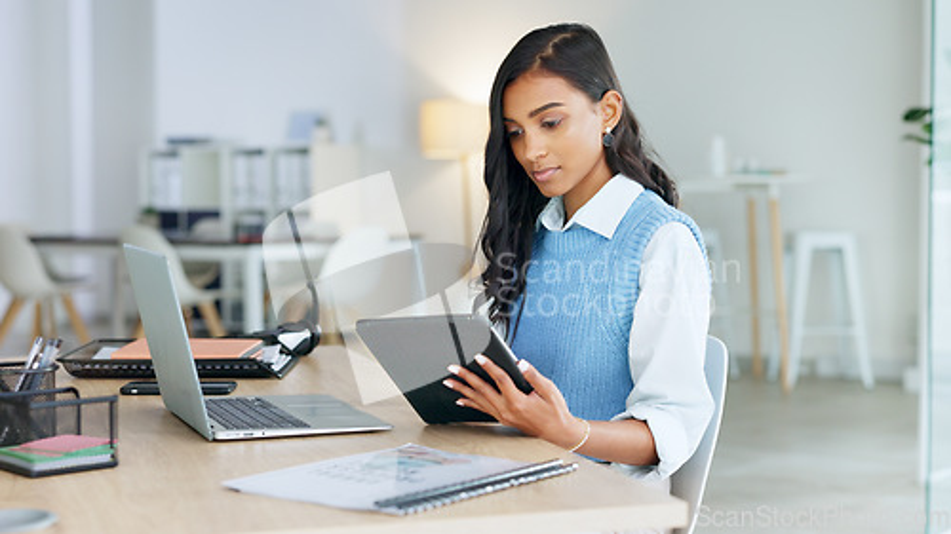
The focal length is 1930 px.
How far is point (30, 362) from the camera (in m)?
3.096
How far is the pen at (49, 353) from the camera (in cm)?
307.2
